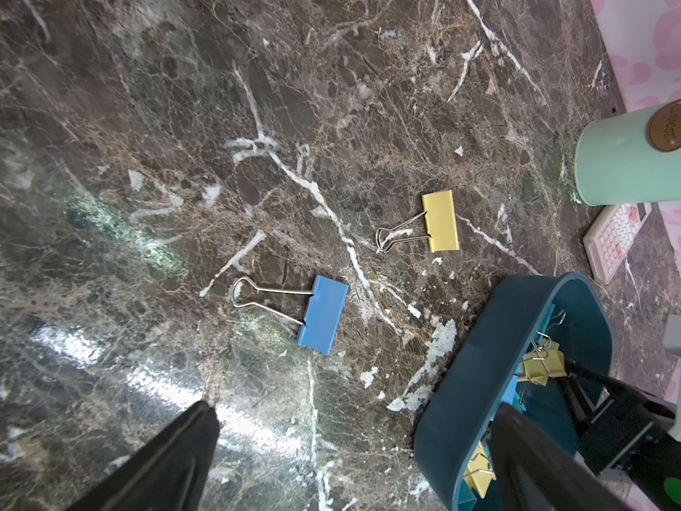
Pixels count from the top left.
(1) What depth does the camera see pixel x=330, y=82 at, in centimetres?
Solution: 21 cm
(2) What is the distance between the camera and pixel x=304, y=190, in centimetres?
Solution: 21 cm
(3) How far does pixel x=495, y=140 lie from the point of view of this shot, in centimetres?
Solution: 29 cm
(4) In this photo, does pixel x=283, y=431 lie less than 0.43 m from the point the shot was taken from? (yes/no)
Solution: Yes
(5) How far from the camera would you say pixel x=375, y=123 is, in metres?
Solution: 0.23 m
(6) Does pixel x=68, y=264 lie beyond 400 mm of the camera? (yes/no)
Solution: No
